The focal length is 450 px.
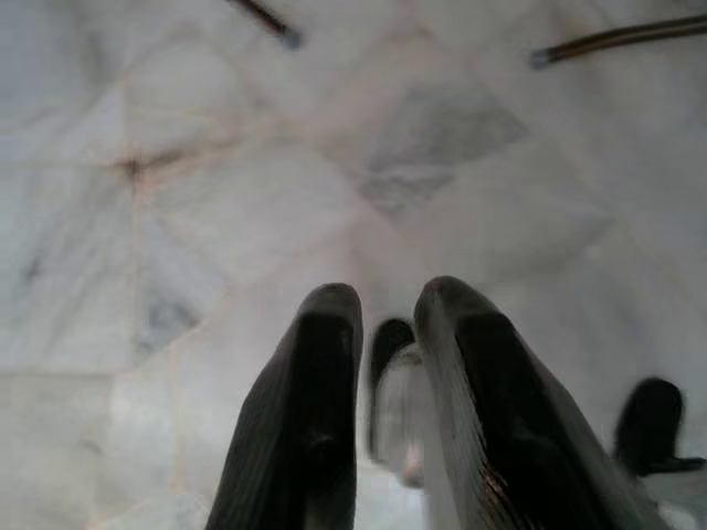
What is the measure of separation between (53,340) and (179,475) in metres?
0.269

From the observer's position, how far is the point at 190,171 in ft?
2.211

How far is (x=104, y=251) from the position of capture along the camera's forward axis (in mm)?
661

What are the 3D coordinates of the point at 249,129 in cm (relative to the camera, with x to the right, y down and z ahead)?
(-16.5, -20.3, 68.1)

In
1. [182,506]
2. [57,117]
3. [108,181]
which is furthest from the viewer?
[57,117]

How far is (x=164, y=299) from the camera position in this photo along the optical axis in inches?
25.45

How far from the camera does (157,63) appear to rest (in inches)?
29.98

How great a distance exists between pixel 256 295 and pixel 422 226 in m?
0.256

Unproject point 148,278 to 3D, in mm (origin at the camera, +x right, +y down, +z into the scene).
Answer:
(-305, 23, 651)

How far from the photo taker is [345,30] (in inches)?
28.76

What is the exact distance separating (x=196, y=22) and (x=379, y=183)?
0.450 metres

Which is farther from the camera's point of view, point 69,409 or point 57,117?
point 57,117

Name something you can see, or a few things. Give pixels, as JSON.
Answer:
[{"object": "pale marble floor", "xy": [220, 199]}]

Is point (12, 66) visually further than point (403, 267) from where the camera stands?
Yes

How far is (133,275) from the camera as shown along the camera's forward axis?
0.653 m

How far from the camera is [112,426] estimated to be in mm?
630

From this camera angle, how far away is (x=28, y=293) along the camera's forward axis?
2.162ft

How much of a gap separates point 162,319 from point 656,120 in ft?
2.990
